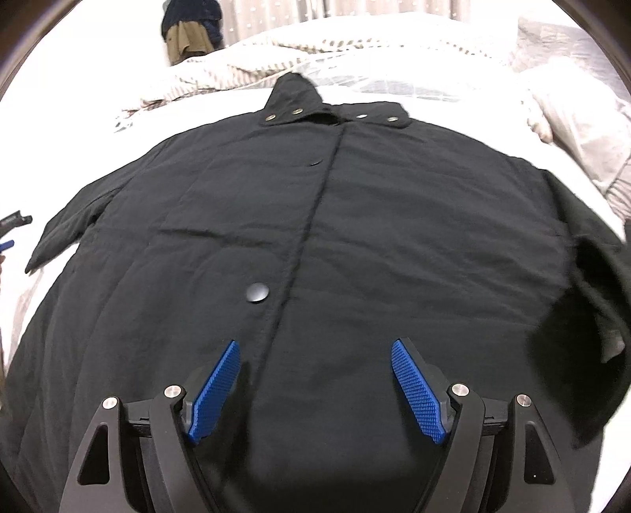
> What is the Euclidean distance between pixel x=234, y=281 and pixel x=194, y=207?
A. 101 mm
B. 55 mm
A
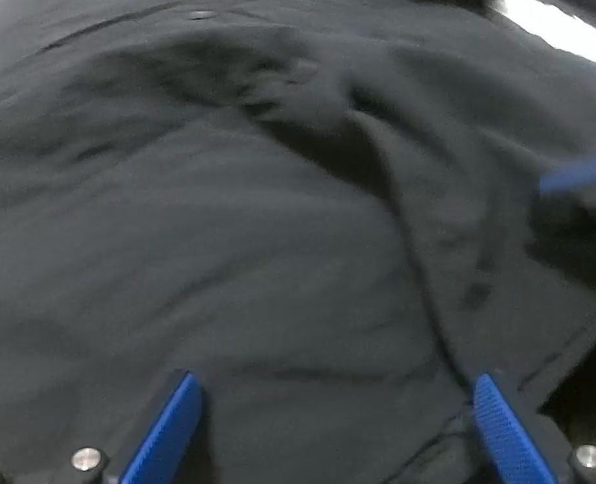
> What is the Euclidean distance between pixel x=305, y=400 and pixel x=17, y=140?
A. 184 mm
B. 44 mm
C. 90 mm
A
